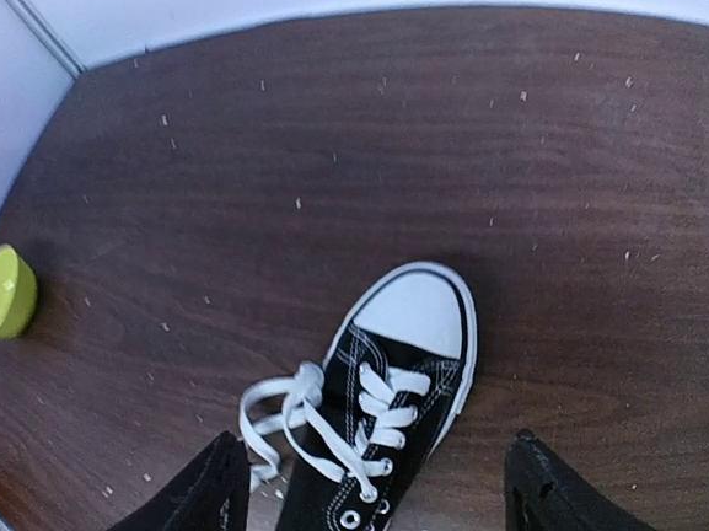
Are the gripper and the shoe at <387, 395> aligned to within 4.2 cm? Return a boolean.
false

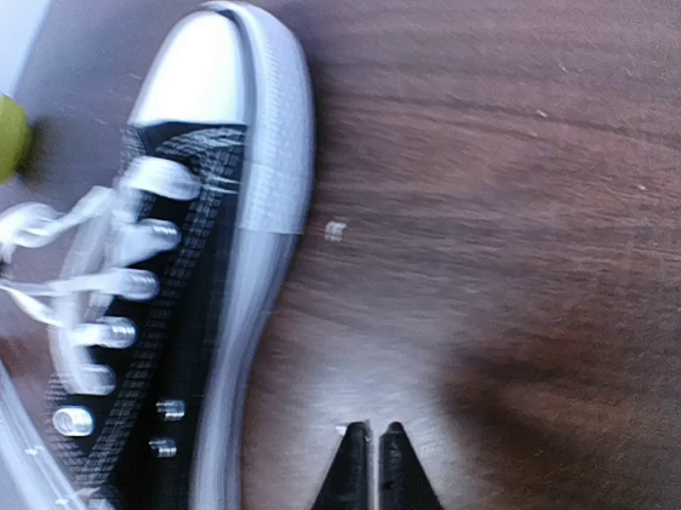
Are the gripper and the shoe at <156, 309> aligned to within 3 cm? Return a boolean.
false

